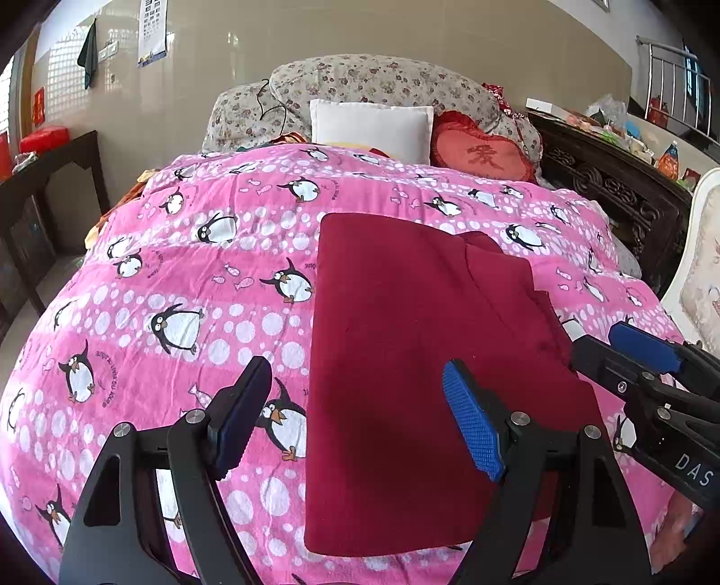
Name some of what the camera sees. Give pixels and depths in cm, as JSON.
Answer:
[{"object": "pink penguin quilt", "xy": [180, 279], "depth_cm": 23.8}, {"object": "dark red garment", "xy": [419, 360], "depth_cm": 14.5}]

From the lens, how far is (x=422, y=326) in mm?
161

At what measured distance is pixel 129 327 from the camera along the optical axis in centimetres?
18.8

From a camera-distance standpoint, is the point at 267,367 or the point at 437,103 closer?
the point at 267,367

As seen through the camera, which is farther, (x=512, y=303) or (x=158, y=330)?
(x=158, y=330)

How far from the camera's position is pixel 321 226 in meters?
0.245

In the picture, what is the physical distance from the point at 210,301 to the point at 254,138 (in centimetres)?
81.2

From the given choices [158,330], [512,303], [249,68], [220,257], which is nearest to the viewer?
[512,303]

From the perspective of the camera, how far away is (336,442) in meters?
0.114

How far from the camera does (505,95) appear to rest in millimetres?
1008

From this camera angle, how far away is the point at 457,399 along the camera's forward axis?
9.7 cm

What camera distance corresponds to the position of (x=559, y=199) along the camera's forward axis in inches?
18.26

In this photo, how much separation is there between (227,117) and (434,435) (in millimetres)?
1068

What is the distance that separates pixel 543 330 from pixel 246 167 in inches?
16.39

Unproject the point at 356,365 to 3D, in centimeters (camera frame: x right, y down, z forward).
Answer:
(0.0, 3.6, 14.0)

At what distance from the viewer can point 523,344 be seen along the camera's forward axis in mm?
147

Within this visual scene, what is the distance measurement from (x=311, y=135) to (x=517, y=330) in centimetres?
88.3

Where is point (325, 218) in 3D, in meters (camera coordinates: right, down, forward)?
(-0.029, -0.071, 0.250)
